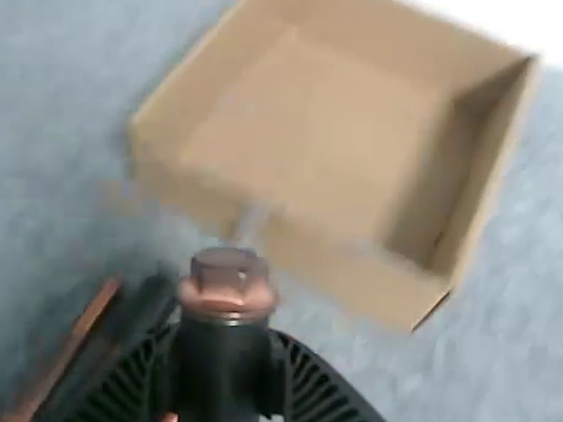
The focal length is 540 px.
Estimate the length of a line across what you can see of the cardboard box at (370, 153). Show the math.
True size ≈ 15.0 cm
Opposite edges: (173, 71), (489, 203)
Apparent size = √((489 − 173)² + (203 − 71)²) = 342 px
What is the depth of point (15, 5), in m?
0.341
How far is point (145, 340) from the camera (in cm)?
11.5
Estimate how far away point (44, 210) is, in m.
0.270
